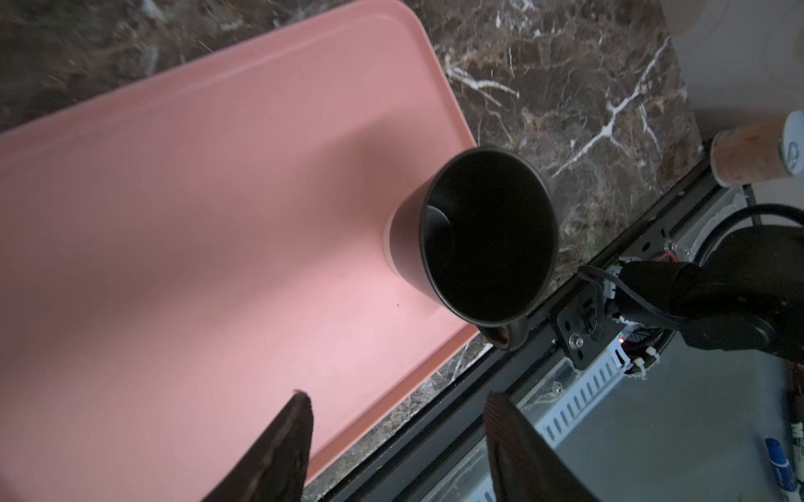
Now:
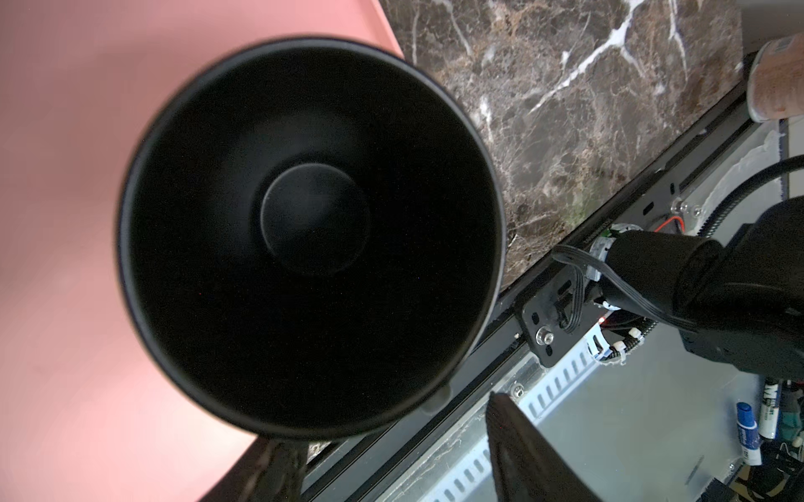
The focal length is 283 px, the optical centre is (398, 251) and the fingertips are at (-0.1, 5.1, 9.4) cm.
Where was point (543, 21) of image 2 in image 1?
[556, 122]
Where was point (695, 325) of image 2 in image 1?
[685, 319]
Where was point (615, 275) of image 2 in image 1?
[625, 286]
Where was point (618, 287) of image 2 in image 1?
[628, 294]
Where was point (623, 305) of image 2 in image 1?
[635, 319]
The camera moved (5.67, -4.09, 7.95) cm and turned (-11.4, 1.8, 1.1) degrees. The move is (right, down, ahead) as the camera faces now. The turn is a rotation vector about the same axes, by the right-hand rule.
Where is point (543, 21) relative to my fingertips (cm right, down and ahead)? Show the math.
Same point in image 1: (556, 122)
Lens distortion: small
With the camera's turn undone = (556, 122) rotated by (11.4, -1.8, -1.1) degrees = (560, 46)
Shift in y = 46 − 21 = 25 px
Pixels from centre = 46 − 251 = -205 px
Depth = (focal length × move down − pixels from centre × move ahead) ÷ shift = (283 × (-4.09) − (-205) × 7.95) ÷ 25 = (-1157.47 − (-1629.75)) ÷ 25 = 472.28 ÷ 25 = 18.9 cm
Right of the camera ≈ 9.8 cm
Down from the camera ≈ -14.5 cm
Offset = (right, down, depth) − fingertips = (9.8, -14.5, 18.9) − (-0.1, 5.1, 9.4) = (9.9, -19.6, 9.5) cm
Would closing now pinch that exact spot? no
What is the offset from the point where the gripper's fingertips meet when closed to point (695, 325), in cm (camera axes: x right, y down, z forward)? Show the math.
Same point in image 1: (685, 319)
Lens distortion: small
With the camera's turn undone = (685, 319) rotated by (11.4, -1.8, -1.1) degrees = (661, 255)
Shift in y = 255 − 325 = -70 px
Pixels from centre = 255 − 251 = 4 px
Depth = (focal length × move down − pixels from centre × move ahead) ÷ shift = (283 × (-4.09) − 4 × 7.95) ÷ (-70) = (-1157.47 − 31.8) ÷ (-70) = -1189.27 ÷ (-70) = 17.0 cm
Right of the camera ≈ 17.9 cm
Down from the camera ≈ 4.2 cm
Offset = (right, down, depth) − fingertips = (17.9, 4.2, 17.0) − (-0.1, 5.1, 9.4) = (18.0, -0.9, 7.6) cm
Would closing now pinch that exact spot? no
